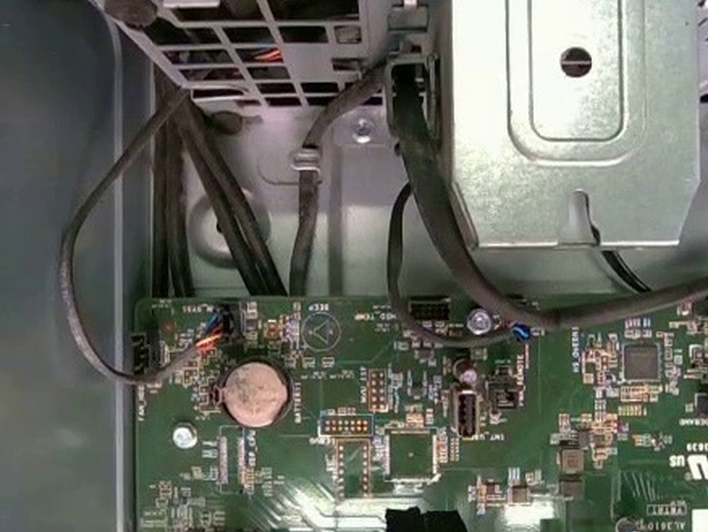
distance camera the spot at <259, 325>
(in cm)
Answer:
~20.6 centimeters.
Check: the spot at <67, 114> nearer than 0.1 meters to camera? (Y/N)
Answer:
N.
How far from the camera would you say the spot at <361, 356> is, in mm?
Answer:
~204 millimeters.
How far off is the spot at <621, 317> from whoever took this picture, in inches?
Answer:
~7.6 inches.
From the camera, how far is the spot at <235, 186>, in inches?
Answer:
~8.5 inches.
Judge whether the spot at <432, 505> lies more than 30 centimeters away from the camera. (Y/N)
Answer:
N.
